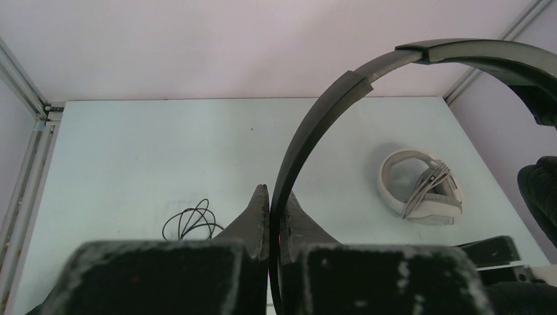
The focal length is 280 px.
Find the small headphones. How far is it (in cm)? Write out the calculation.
Location: (432, 208)
Edges: (378, 187), (458, 187)
Span in pixels = 458 - 378 = 80 px
Real span: about 17.9 cm
Distance = focal length * real span / span in pixels = 280 * 17.9 / 80 = 62.6 cm
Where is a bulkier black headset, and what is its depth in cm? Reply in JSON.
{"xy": [517, 62], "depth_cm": 9.2}
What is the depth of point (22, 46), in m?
0.548
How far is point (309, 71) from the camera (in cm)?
74.7
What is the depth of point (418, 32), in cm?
70.8
